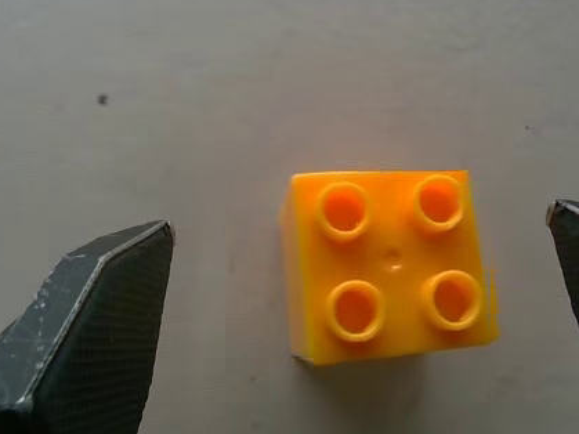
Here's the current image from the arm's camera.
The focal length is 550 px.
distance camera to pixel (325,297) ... 93 millimeters
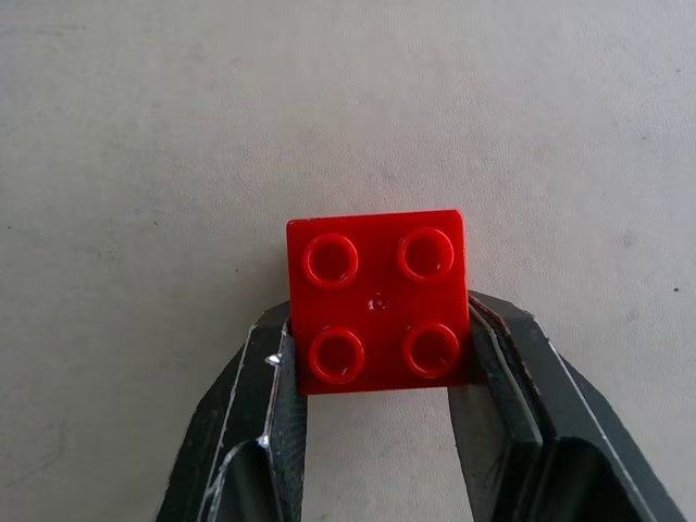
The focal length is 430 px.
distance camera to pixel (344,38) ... 115 millimeters
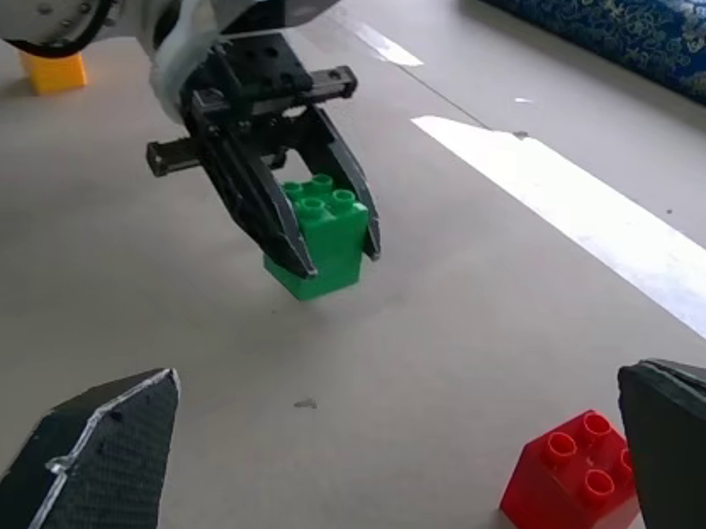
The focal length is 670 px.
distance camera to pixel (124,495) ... 79 millimeters
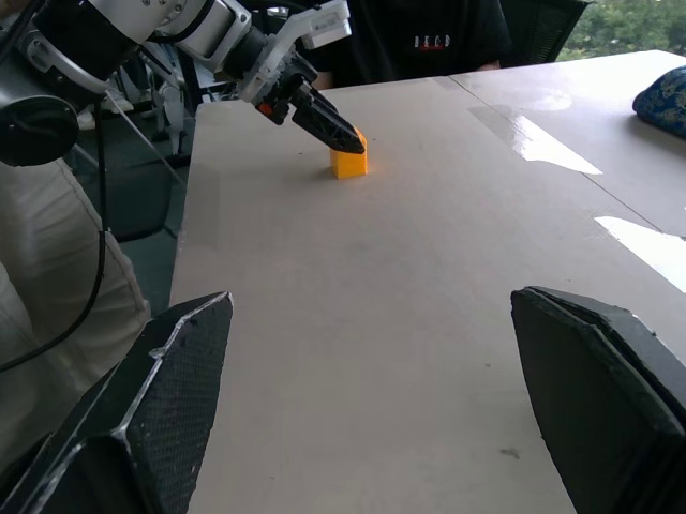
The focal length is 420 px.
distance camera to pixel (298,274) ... 319 millimeters
